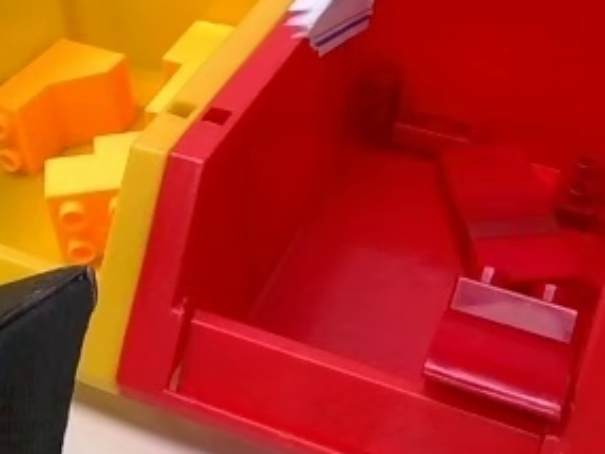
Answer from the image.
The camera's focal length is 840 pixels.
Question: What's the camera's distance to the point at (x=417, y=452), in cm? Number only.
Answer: 19.8

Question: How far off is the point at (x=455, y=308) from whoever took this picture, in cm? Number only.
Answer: 19.7

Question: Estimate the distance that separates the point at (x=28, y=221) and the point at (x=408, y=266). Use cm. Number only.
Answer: 13.4

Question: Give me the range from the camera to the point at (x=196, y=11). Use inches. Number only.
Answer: 13.2

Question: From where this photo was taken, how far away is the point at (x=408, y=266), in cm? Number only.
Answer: 28.1

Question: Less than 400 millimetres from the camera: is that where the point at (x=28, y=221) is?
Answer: yes

